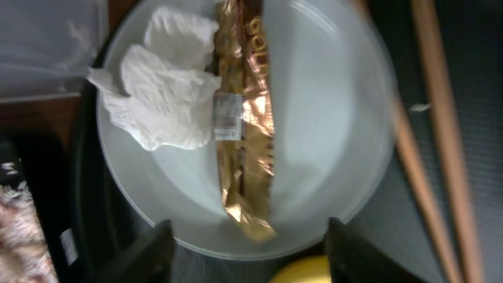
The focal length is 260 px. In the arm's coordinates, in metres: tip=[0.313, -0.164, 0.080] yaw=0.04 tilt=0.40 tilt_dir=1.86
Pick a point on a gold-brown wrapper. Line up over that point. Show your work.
Gold-brown wrapper: pixel (245, 154)
Spot straight below the gripper: (262, 187)
Gap right in the image ≈ -0.011 m
Gap up in the image ≈ 0.020 m
Image right, in the arm's axes = (cos(yaw), sin(yaw)) = (cos(0.04), sin(0.04)) = (0.999, 0.040)
Image up, in the arm's axes = (-sin(yaw), cos(yaw)) = (-0.040, 0.999)
Move = gap right × image right + gap up × image up = -0.011 × (0.999, 0.040) + 0.020 × (-0.040, 0.999) = (-0.012, 0.020) m
Goal = tip + move = (0.313, -0.164) + (-0.012, 0.020) = (0.301, -0.144) m
Length of the move = √((-0.012)² + 0.020²) = 0.023 m
Lined up already (within 0.02 m)? 0.023 ≥ 0.02, so no
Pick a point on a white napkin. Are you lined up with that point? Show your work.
White napkin: pixel (163, 114)
Spot straight below the gripper: (262, 187)
Gap right in the image ≈ -0.051 m
Gap up in the image ≈ 0.045 m
Image right, in the arm's axes = (cos(yaw), sin(yaw)) = (cos(0.04), sin(0.04)) = (0.999, 0.040)
Image up, in the arm's axes = (-sin(yaw), cos(yaw)) = (-0.040, 0.999)
Move = gap right × image right + gap up × image up = -0.051 × (0.999, 0.040) + 0.045 × (-0.040, 0.999) = (-0.053, 0.043) m
Goal = tip + move = (0.313, -0.164) + (-0.053, 0.043) = (0.260, -0.121) m
Length of the move = √((-0.053)² + 0.043²) = 0.068 m
Lined up (within 0.02 m)? 0.068 ≥ 0.02, so no
